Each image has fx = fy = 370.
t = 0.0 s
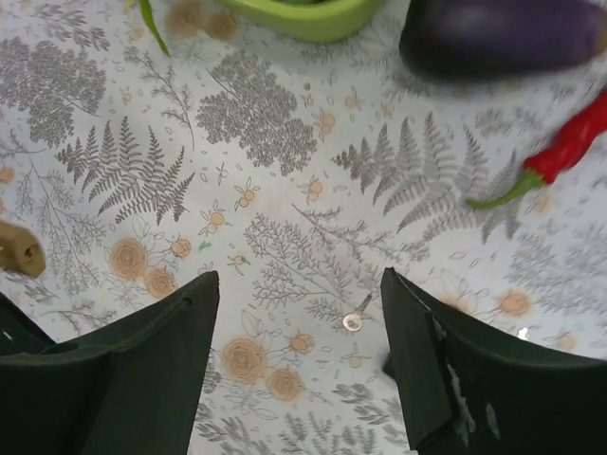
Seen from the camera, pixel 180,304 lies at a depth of 0.11 m.
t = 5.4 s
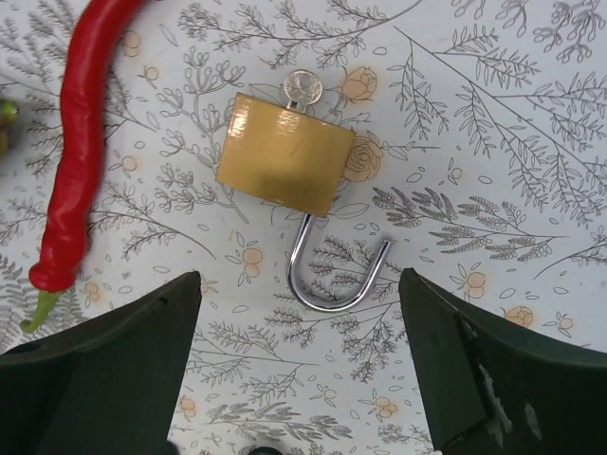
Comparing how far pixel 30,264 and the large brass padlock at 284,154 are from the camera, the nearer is the large brass padlock at 284,154.
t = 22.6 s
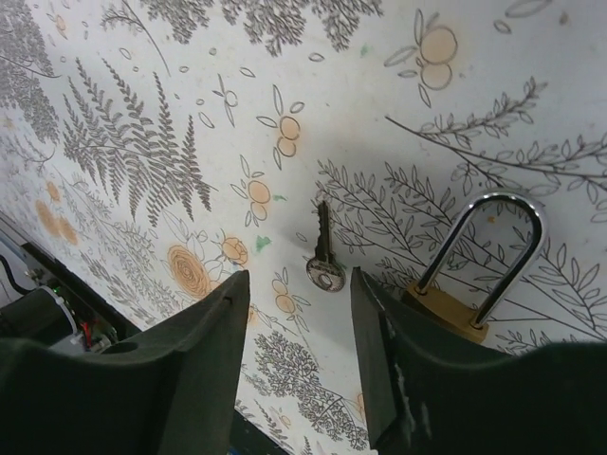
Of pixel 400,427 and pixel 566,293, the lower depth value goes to pixel 400,427.
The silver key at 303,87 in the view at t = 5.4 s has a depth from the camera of 0.20 m.
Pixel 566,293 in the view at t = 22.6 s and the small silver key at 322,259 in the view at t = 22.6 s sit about 0.09 m from each other.
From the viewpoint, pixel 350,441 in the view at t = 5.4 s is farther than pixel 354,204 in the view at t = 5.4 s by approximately 0.05 m.
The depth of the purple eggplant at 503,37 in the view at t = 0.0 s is 0.24 m.
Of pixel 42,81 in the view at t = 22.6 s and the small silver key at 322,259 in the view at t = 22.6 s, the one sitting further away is pixel 42,81 in the view at t = 22.6 s.
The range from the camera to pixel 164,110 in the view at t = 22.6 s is 0.18 m.
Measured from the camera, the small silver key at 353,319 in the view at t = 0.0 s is 0.31 m away.
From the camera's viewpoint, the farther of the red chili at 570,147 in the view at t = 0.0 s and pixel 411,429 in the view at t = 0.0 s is the red chili at 570,147 in the view at t = 0.0 s.
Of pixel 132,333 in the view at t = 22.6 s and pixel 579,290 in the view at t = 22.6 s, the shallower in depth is pixel 579,290 in the view at t = 22.6 s.
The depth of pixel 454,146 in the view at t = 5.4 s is 0.21 m.
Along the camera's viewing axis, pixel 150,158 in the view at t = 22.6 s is 0.21 m out.
